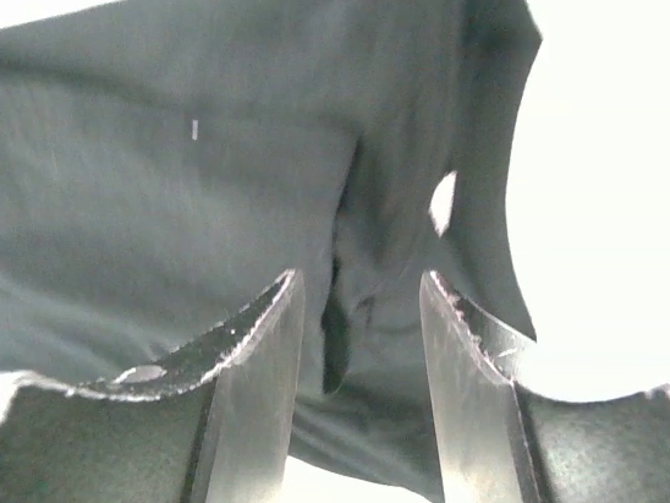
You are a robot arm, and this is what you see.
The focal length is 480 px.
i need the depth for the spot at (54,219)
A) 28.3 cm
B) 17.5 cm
A
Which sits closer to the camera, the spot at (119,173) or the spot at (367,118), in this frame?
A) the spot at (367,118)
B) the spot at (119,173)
A
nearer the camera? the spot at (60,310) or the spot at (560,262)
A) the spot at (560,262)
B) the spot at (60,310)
A
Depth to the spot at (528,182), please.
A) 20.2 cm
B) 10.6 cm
A
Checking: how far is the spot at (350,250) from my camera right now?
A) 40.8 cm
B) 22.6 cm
B
